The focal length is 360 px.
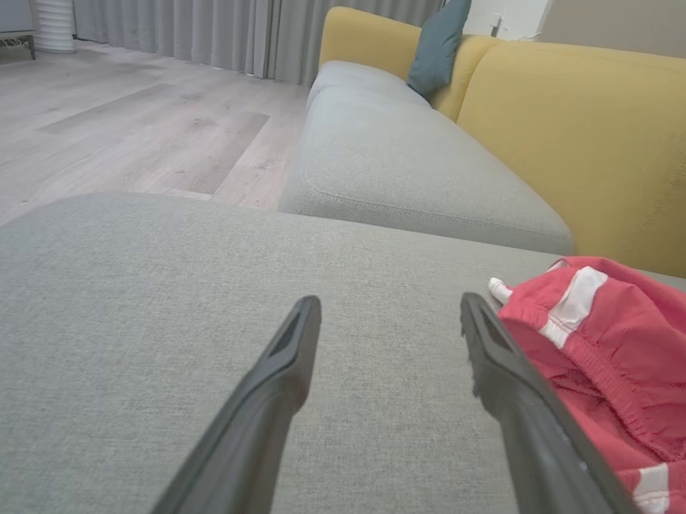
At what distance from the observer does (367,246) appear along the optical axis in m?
0.376

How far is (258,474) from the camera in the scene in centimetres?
6.1

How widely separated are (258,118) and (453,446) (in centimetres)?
223.9

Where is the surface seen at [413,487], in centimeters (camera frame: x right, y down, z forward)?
(3.5, 11.7, 17.1)

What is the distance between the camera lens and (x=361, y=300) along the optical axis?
28.7 centimetres

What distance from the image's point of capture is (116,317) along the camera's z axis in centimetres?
24.5

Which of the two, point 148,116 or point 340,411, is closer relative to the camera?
point 340,411

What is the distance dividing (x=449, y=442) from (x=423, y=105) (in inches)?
61.47

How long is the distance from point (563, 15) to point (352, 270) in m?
1.727

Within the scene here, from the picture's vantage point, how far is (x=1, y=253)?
299mm

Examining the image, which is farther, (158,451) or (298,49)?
(298,49)

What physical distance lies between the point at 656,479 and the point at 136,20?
414.4 cm

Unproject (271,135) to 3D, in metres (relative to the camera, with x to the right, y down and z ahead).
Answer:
(-0.361, -0.629, 1.943)

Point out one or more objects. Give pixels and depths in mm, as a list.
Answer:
- dark teal pillow (435, 42): 1694 mm
- garment (652, 377): 202 mm

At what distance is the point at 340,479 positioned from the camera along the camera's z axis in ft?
0.563

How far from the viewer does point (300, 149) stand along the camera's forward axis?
793 mm

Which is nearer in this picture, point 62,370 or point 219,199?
point 62,370

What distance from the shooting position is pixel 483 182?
69.4 centimetres
